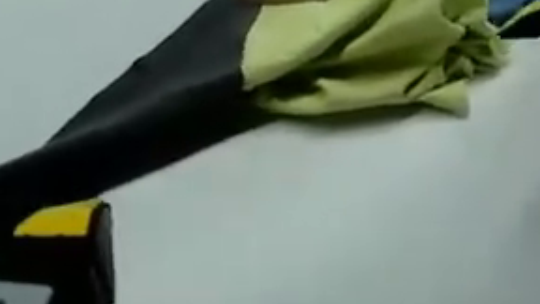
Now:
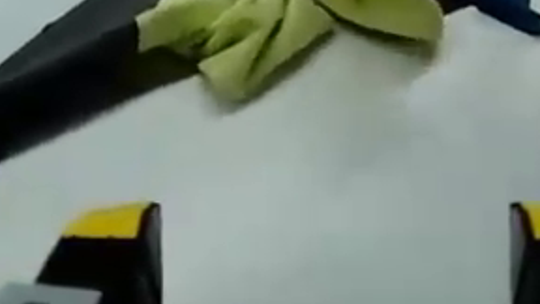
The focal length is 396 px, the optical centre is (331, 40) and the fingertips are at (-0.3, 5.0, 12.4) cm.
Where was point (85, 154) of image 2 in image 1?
[183, 192]
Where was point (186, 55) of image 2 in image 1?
[279, 90]
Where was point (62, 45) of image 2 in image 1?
[159, 81]
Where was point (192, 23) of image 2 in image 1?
[285, 59]
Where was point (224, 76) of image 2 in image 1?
[312, 108]
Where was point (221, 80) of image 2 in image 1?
[310, 113]
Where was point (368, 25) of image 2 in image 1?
[436, 55]
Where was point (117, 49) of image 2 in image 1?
[219, 86]
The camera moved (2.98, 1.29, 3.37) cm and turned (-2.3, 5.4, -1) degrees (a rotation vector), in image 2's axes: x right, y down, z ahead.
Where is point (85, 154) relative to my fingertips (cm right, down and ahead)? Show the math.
In image 1: (183, 192)
Lens distortion: too large to triangulate
Estimated depth ≈ 18.0 cm
Right of the camera ≈ -13.5 cm
Down from the camera ≈ 6.3 cm
Offset = (right, down, depth) - fingertips = (-13.5, 6.3, 18.0) - (-0.3, 5.0, 12.4) = (-13.2, 1.3, 5.6) cm
Is that point where the fingertips would close? no
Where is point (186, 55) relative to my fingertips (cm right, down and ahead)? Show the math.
In image 1: (279, 90)
Lens distortion: too large to triangulate
Estimated depth ≈ 25.2 cm
Right of the camera ≈ -9.7 cm
Down from the camera ≈ 1.0 cm
Offset = (right, down, depth) - fingertips = (-9.7, 1.0, 25.2) - (-0.3, 5.0, 12.4) = (-9.4, -4.0, 12.8) cm
Is that point where the fingertips would close? no
